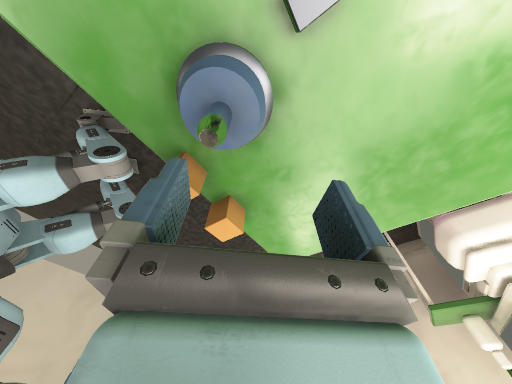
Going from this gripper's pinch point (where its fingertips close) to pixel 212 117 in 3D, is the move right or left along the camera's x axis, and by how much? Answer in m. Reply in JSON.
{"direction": "left", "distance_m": 0.038}

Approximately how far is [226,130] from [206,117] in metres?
0.019

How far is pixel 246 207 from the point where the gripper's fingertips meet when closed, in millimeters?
243

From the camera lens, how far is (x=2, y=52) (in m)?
0.911

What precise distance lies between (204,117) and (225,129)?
0.065ft

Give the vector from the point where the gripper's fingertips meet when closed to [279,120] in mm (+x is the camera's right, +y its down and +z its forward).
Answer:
(32, -100, 128)

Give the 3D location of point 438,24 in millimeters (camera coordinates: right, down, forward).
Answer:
(192, -176, 194)

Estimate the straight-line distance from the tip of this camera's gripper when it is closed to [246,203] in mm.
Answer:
235

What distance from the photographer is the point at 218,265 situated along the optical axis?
0.061 metres

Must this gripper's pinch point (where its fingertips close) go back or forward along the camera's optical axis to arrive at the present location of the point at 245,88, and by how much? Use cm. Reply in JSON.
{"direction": "forward", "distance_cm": 5.3}

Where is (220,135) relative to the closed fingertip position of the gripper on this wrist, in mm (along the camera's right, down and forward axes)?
(-31, -47, 23)

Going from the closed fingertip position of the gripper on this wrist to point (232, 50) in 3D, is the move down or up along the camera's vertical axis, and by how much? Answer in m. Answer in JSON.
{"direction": "up", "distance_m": 0.149}

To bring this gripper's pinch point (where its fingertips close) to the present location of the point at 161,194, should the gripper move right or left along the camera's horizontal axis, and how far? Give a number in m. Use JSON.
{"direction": "left", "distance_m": 0.047}

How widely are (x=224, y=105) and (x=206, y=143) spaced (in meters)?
0.057

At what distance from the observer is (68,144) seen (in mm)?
1228

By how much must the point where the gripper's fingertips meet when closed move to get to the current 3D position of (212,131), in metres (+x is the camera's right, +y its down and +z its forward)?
(-0.037, -0.048, 0.018)

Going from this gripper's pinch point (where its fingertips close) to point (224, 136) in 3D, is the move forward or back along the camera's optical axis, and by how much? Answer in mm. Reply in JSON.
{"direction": "forward", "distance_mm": 30}

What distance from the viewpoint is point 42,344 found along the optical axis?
1922 millimetres

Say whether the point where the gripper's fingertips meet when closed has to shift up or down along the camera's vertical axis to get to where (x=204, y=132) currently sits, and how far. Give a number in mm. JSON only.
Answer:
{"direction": "up", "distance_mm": 47}

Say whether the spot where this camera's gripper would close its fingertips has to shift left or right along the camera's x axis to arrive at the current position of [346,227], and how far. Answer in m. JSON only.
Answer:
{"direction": "right", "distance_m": 0.049}
